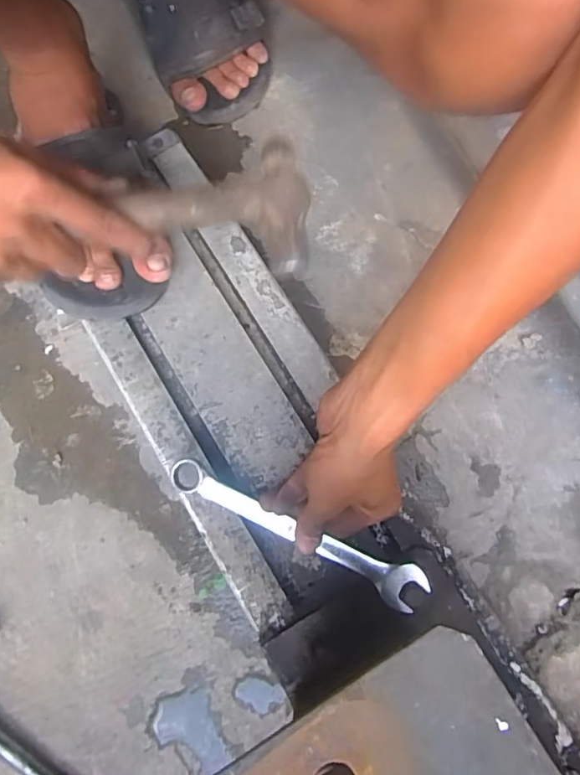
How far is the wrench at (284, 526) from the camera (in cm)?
39.7
